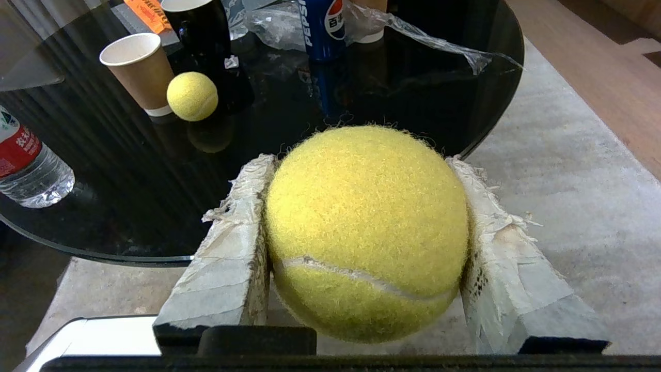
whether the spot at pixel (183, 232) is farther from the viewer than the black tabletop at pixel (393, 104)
no
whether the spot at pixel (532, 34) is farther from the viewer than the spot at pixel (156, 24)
yes
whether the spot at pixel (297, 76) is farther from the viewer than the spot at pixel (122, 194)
yes
